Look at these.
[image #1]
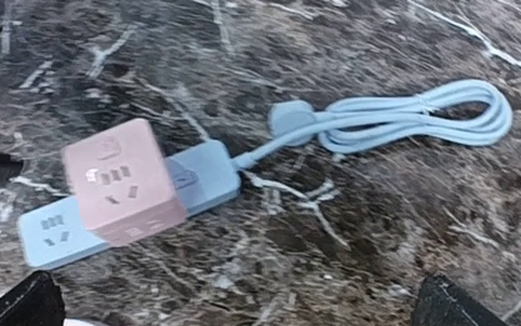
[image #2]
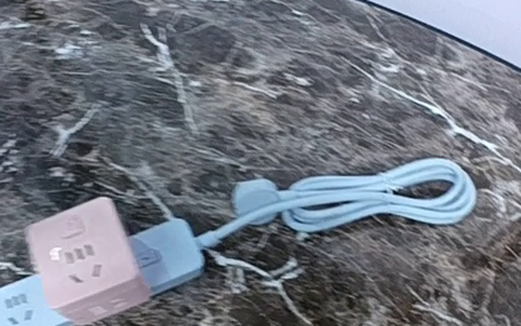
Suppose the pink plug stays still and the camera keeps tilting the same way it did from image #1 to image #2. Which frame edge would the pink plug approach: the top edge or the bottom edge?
the bottom edge
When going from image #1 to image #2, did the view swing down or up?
up
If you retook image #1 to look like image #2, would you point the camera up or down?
up
